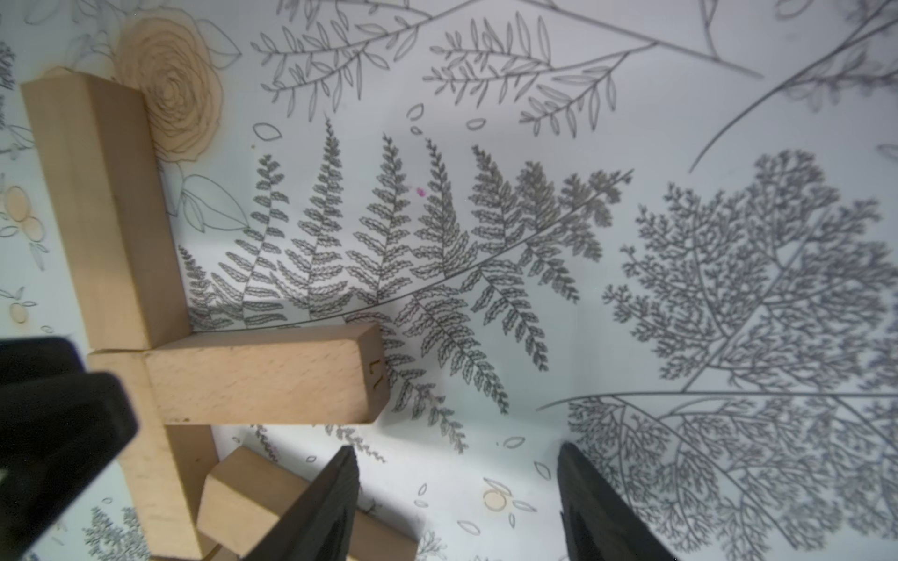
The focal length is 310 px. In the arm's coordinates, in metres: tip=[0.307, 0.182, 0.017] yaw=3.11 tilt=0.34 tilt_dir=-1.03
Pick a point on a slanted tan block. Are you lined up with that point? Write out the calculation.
Slanted tan block: at (294, 375)
Where the gripper would land: (459, 444)
Offset right in the image ≈ -0.047 m
Offset up in the image ≈ 0.026 m
Image right, in the arm's axes = (cos(yaw), sin(yaw)) = (cos(3.11), sin(3.11)) = (-1.000, 0.032)
Image up, in the arm's axes = (-sin(yaw), cos(yaw)) = (-0.032, -1.000)
Move = offset right * image right + offset up * image up = -0.047 * (-1.000, 0.032) + 0.026 * (-0.032, -1.000) = (0.046, -0.028) m
Target = tip + move = (0.307, 0.182) + (0.046, -0.028) = (0.353, 0.154) m
Distance to move = sqrt(0.046^2 + (-0.028)^2) = 0.054 m
Lined up (within 0.02 m)? 0.054 >= 0.02, so no
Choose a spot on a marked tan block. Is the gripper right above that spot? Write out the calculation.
Marked tan block: at (85, 113)
Where the gripper would land: (459, 444)
Offset right in the image ≈ -0.104 m
Offset up in the image ≈ 0.094 m
Image right, in the arm's axes = (cos(yaw), sin(yaw)) = (cos(3.11), sin(3.11)) = (-1.000, 0.032)
Image up, in the arm's axes = (-sin(yaw), cos(yaw)) = (-0.032, -1.000)
Move = offset right * image right + offset up * image up = -0.104 * (-1.000, 0.032) + 0.094 * (-0.032, -1.000) = (0.101, -0.097) m
Target = tip + move = (0.307, 0.182) + (0.101, -0.097) = (0.408, 0.085) m
Distance to move = sqrt(0.101^2 + (-0.097)^2) = 0.140 m
Lined up (within 0.02 m)? 0.140 >= 0.02, so no
